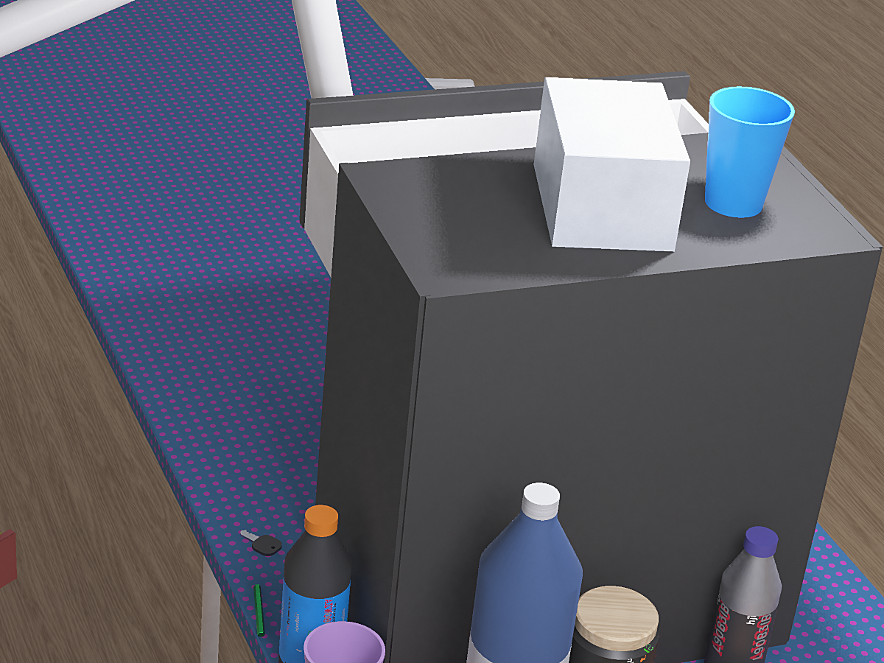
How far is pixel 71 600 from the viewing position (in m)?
3.349

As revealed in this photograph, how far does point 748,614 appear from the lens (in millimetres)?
1889

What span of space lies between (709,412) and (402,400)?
0.290 meters

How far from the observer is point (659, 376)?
5.815ft

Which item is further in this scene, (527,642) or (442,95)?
(442,95)

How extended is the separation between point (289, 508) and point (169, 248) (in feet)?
1.779

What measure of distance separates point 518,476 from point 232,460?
508mm

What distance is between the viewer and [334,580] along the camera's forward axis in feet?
6.069

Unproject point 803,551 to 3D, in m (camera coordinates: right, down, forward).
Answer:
(0.347, 0.211, 1.958)

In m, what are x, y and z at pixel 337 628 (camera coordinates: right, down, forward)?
(-0.095, 0.269, 1.849)

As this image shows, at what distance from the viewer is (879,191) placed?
15.810ft

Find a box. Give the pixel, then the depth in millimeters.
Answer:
(610, 165), 1691 millimeters

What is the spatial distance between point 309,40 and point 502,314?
0.451 m

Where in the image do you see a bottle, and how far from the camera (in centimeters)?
(746, 602), 188.3 centimeters

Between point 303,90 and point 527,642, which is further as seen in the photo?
point 303,90

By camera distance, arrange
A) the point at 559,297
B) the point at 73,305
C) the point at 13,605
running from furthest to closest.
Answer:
the point at 73,305 → the point at 13,605 → the point at 559,297

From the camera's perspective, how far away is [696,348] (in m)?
1.769

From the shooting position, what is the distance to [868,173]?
16.056 ft

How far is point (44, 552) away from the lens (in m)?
3.444
